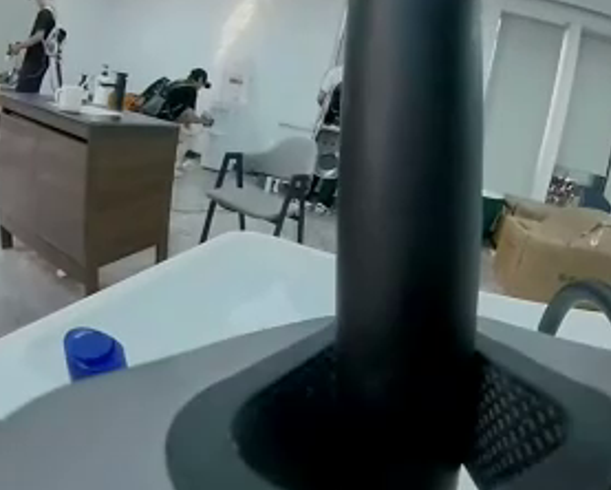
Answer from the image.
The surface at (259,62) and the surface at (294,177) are 9.4 ft apart.
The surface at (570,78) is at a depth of 8.4 ft.
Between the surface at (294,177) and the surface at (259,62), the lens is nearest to the surface at (294,177).
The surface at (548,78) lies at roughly 8.9 ft from the camera.
